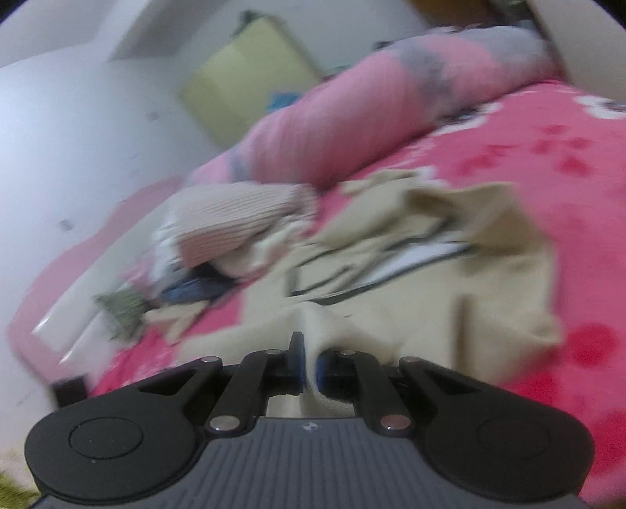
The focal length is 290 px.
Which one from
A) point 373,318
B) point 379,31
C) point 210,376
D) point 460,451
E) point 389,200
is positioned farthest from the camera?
point 379,31

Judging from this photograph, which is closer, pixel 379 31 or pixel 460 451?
pixel 460 451

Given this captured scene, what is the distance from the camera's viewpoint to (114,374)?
0.89m

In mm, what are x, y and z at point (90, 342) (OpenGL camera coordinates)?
(-944, -324, -974)

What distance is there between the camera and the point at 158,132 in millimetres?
1861

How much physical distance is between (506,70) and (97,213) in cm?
191.0

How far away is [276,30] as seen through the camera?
5.772ft

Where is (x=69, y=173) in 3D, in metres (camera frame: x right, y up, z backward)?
(-1.379, 0.536, -1.189)

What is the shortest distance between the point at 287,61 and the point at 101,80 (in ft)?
4.87

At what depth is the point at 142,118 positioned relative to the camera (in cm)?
176.5

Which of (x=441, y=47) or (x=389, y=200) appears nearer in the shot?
(x=389, y=200)

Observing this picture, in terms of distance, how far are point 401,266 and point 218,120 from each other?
2.33 m

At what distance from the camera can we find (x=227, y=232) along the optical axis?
0.67 m

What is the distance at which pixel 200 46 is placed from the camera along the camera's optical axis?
6.556 feet

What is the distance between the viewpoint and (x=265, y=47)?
173.5 centimetres

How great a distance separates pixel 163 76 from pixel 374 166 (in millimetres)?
2515

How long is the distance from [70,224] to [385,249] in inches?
60.92

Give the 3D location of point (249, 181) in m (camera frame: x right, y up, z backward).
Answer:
(-0.181, 0.255, -0.844)

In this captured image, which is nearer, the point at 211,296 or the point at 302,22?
the point at 211,296

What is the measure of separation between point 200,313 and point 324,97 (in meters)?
0.69

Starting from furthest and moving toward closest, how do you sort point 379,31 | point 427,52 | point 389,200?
point 379,31 > point 427,52 > point 389,200

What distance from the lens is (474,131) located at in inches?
22.85

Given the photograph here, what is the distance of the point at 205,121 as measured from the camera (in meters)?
2.18
